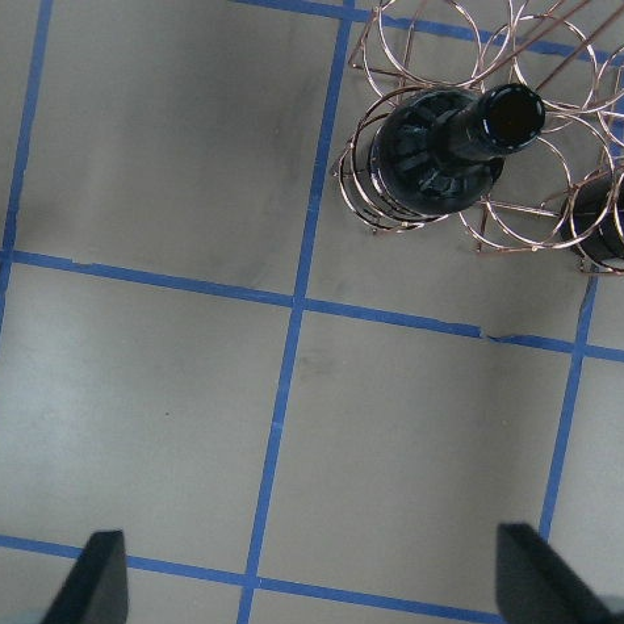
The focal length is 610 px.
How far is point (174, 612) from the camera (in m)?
0.516
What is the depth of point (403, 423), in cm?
51.0
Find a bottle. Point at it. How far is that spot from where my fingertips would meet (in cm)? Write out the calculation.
Where the fingertips would meet: at (307, 539), depth ≈ 16.0 cm
Bottle: at (440, 145), depth ≈ 31.1 cm
Ahead = object depth - fingertip depth = 31.1 - 16.0 = 15.1 cm
Right of the fingertips ≈ 7.8 cm
Down from the fingertips ≈ -14.5 cm
Straight-line distance = √(ahead² + right² + down²) = √(15.1² + 7.8² + (-14.5)²) = 22.3 cm
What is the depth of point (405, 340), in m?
0.507
